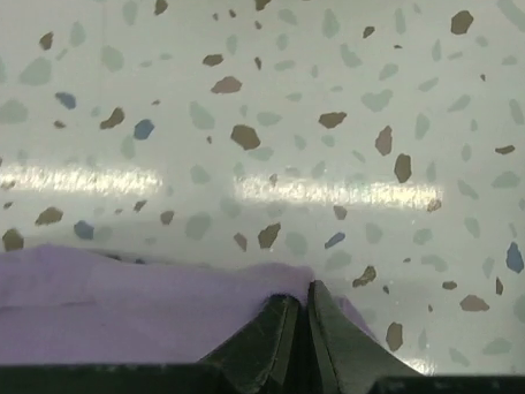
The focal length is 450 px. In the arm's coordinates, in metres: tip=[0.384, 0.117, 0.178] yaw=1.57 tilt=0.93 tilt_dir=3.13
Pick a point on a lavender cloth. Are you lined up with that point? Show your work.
Lavender cloth: pixel (45, 304)
Spot straight below the gripper: (298, 275)
Error right in the image ≈ -0.170 m
Error up in the image ≈ -0.020 m
Image right, in the arm's axes = (cos(yaw), sin(yaw)) = (cos(1.57), sin(1.57)) = (0.001, 1.000)
Image up, in the arm's axes = (-sin(yaw), cos(yaw)) = (-1.000, 0.001)
Move = error right * image right + error up * image up = -0.170 * (0.001, 1.000) + (-0.020) * (-1.000, 0.001) = (0.020, -0.170) m
New position = tip + move = (0.384, 0.117) + (0.020, -0.170) = (0.404, -0.053) m
Distance to move = sqrt(0.020^2 + (-0.170)^2) = 0.171 m
Lined up (within 0.02 m)? 0.171 >= 0.02, so no
